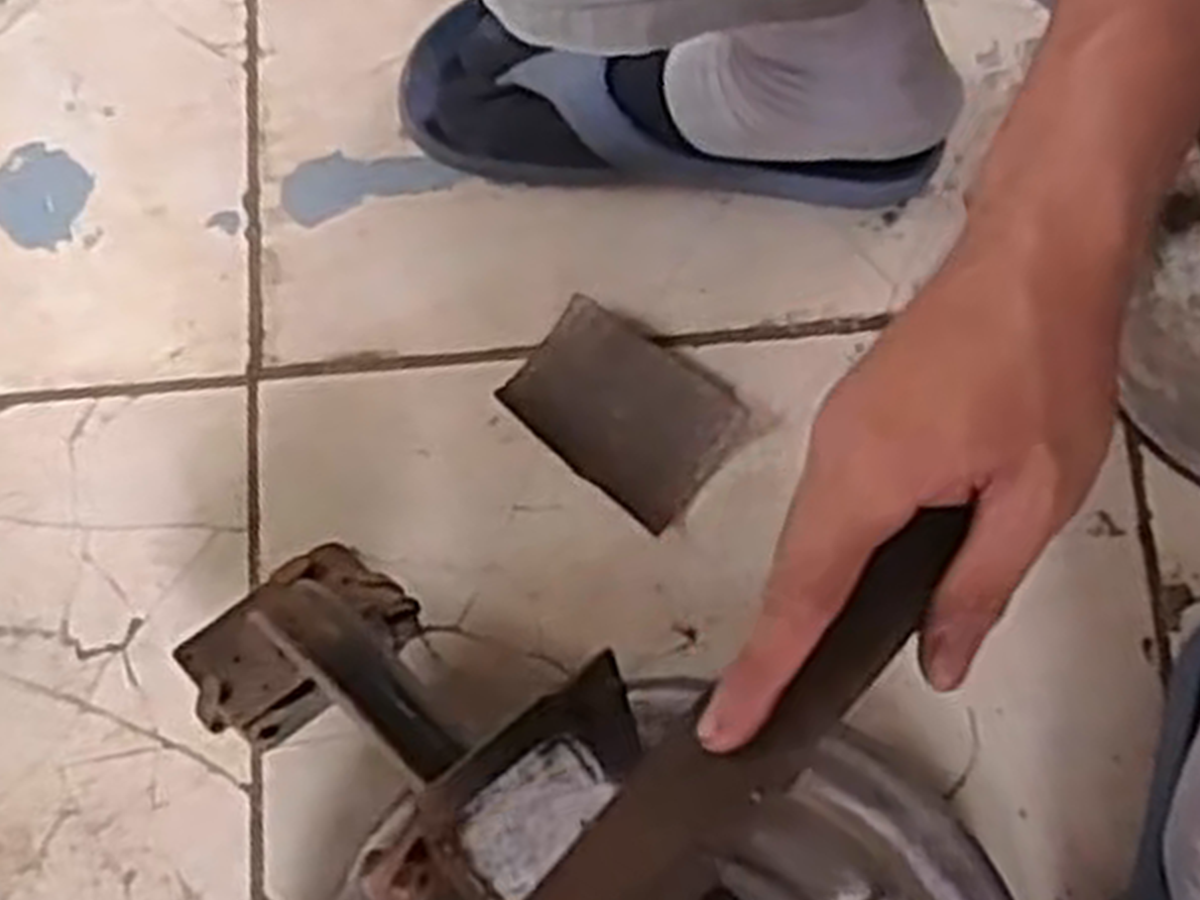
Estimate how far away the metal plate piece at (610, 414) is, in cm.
70.1
